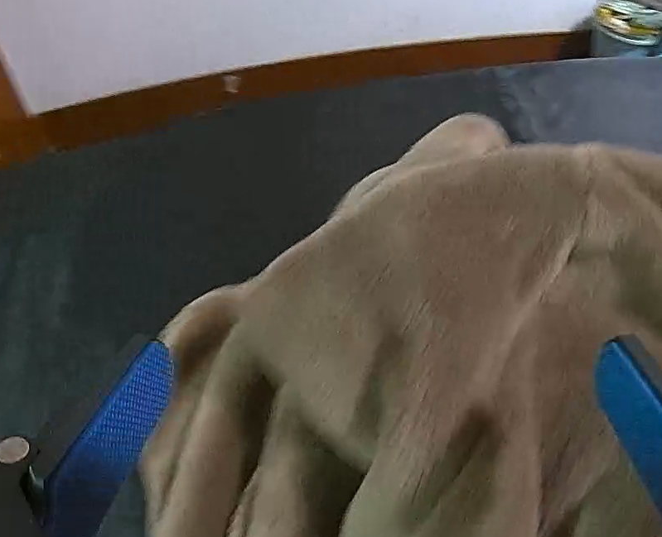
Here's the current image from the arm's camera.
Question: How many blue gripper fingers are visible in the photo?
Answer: Two gripper fingers.

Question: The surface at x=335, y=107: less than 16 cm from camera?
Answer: No.

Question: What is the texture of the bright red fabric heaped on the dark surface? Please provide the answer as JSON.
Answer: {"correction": "The heaped fabric is brown or tan, not bright red.", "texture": "soft and plush in appearance"}

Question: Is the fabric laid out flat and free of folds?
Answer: No, it is bunched up.

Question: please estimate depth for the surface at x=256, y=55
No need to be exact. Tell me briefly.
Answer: The depth at the surface at x=256, y=55 is 144 cm.

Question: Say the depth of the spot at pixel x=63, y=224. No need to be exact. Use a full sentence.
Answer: From the lens, the spot at pixel x=63, y=224 is about 33 cm away.

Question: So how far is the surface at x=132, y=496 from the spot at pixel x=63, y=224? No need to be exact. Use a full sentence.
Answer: The straight-line distance between the surface at x=132, y=496 and the spot at pixel x=63, y=224 is 20 cm.

